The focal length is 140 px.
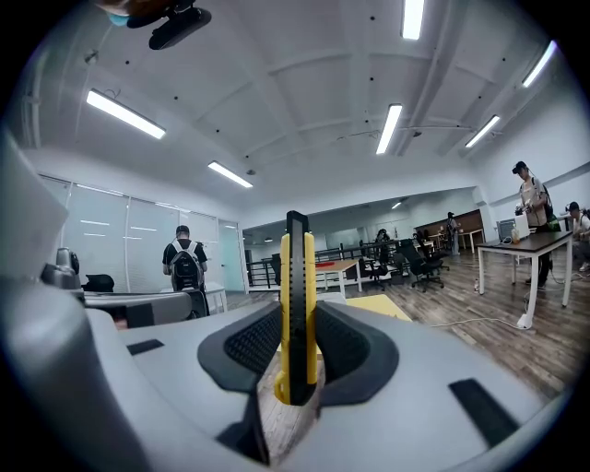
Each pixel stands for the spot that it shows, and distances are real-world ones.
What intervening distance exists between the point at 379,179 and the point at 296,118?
2578 mm

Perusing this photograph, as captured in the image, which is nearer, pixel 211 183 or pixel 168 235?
pixel 168 235

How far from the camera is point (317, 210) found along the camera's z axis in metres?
3.734

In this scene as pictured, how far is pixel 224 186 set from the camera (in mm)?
3713

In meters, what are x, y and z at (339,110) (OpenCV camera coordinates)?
(0.802, -2.444, 2.127)

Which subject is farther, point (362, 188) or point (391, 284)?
point (362, 188)

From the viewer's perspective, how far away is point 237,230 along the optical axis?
424.1cm

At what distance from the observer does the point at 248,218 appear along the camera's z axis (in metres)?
4.347

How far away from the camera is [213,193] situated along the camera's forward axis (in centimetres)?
337.5

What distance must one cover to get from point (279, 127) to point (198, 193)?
2.429 meters

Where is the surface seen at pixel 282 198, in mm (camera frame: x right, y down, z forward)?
(-478, -1081, 4048)

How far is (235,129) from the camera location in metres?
2.279

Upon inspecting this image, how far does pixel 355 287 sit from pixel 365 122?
3783 mm

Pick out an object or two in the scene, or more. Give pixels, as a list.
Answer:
- utility knife (295, 296)

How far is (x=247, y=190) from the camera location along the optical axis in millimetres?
4389

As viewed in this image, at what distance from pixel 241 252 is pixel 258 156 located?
111.63 inches

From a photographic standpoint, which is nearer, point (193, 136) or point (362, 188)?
point (193, 136)

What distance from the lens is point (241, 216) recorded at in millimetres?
4408
